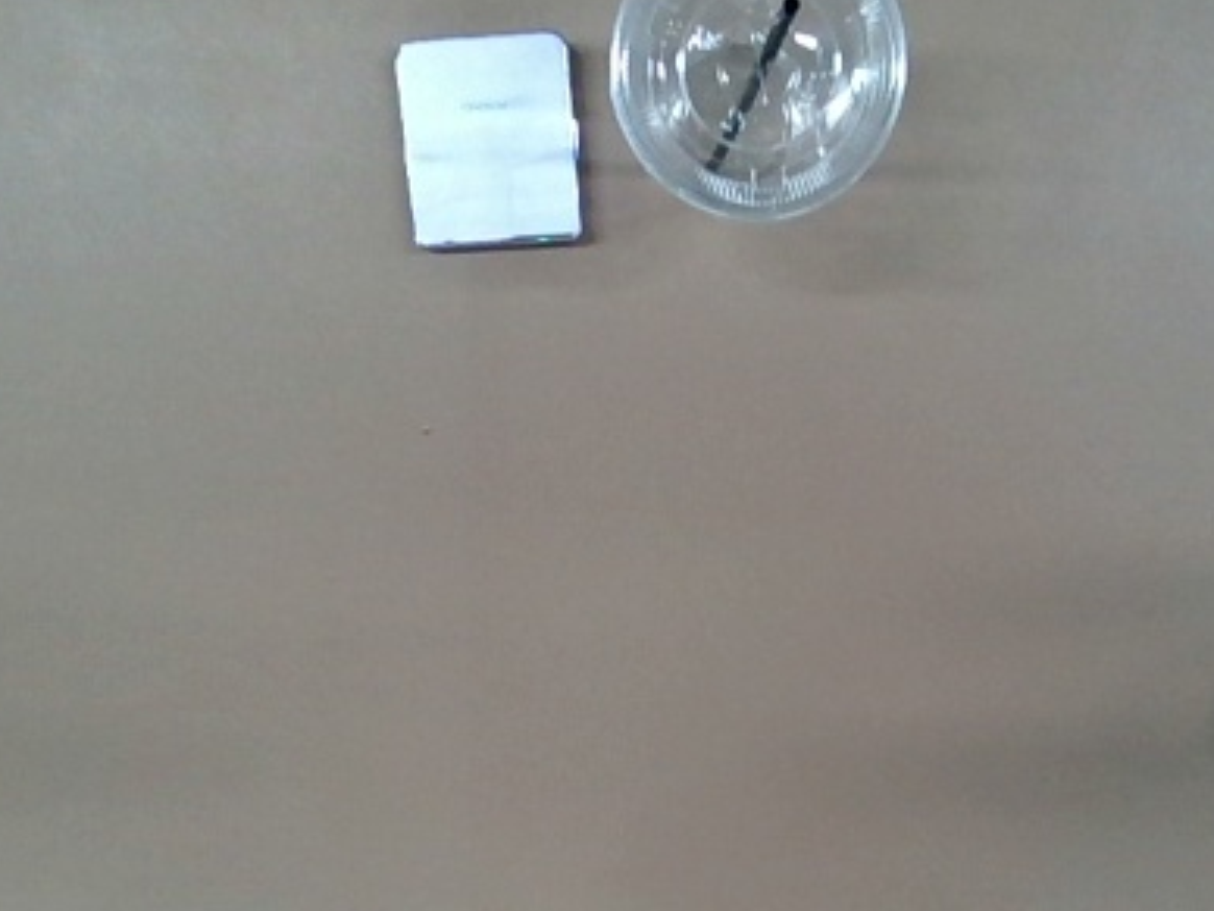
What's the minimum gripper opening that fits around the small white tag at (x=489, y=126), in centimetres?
7.6
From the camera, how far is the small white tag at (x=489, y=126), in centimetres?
52.8
